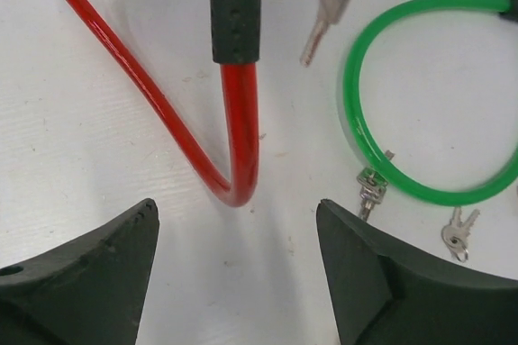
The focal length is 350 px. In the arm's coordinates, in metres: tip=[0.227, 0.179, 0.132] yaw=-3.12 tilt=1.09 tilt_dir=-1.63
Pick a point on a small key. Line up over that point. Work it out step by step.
Small key: at (455, 233)
Going straight down, the gripper lands at: (215, 221)
Gap right in the image ≈ 0.199 m
Gap up in the image ≈ -0.009 m
Image right, in the arm's axes = (cos(yaw), sin(yaw)) = (cos(-3.12), sin(-3.12)) = (-1.000, -0.022)
Image up, in the arm's axes = (-sin(yaw), cos(yaw)) = (0.022, -1.000)
Move = gap right · image right + gap up · image up = 0.199 · (-1.000, -0.022) + (-0.009) · (0.022, -1.000) = (-0.199, 0.005) m
New position = tip + move = (0.227, 0.179) + (-0.199, 0.005) = (0.028, 0.184) m
Distance to move = √((-0.199)² + 0.005²) = 0.199 m
Lined up before moving (within 0.02 m)? 0.199 ≥ 0.02, so no
